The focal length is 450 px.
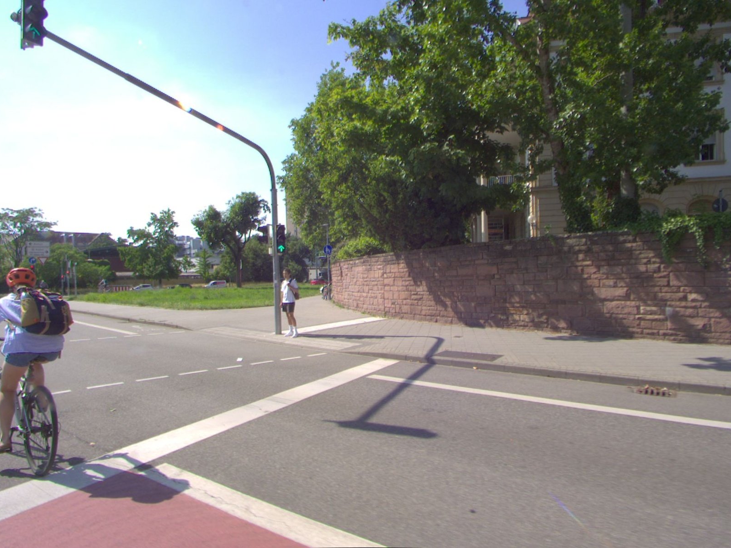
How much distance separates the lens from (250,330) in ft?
47.7

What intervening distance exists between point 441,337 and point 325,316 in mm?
7668

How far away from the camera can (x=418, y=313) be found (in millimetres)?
15245

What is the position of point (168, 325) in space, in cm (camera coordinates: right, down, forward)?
(-736, 184, 1673)

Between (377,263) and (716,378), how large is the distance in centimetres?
1213

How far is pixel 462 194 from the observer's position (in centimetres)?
1307

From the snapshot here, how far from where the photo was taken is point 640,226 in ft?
32.2

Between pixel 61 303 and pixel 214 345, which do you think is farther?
pixel 214 345

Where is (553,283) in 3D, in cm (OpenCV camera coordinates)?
(470, 23, 1123)

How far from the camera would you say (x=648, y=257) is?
9.73 metres

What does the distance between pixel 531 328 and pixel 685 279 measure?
3.55 m

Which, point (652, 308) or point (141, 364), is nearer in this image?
point (141, 364)

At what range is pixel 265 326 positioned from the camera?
15.5m

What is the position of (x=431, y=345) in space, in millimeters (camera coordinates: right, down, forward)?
(1482, 1552, 10124)

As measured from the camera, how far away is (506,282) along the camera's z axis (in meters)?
12.2

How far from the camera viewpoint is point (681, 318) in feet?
30.7

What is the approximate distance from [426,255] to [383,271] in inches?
111

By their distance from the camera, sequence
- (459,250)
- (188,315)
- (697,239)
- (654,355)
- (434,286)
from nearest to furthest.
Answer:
(654,355)
(697,239)
(459,250)
(434,286)
(188,315)

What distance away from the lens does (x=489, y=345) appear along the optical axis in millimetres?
9855

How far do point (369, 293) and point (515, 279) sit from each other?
7.42 metres

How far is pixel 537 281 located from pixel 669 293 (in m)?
2.88

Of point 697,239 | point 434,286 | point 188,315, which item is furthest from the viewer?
point 188,315

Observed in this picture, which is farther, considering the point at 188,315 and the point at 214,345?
the point at 188,315
